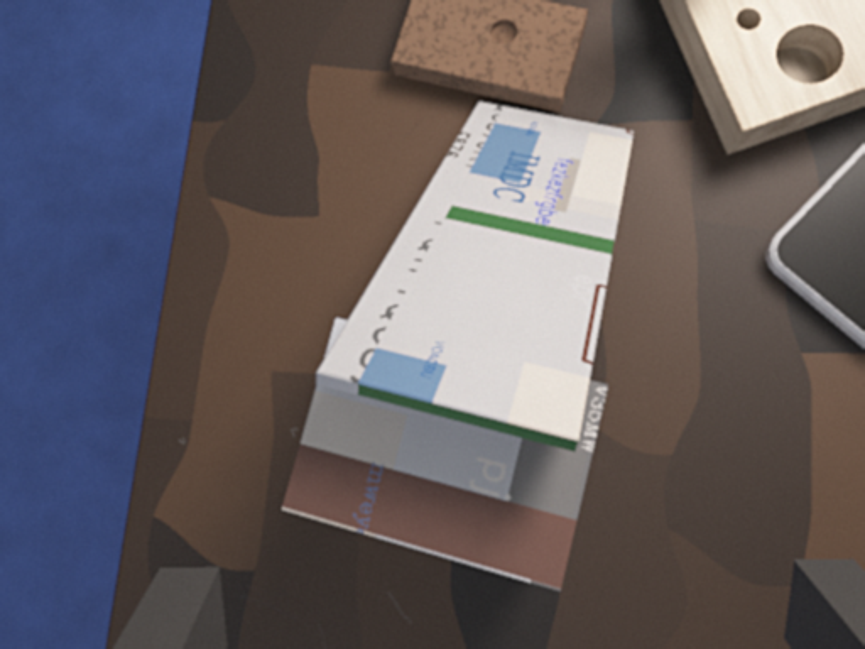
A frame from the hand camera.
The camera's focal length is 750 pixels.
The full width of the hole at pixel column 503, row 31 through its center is 1 centimeter.
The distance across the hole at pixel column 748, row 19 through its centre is 1 centimeter.
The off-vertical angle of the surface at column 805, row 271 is 88 deg.
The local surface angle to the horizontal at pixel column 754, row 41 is 0 deg.
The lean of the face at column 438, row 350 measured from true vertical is 48 deg.
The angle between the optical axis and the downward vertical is 12 deg.
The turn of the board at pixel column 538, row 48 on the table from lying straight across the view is 17 deg.
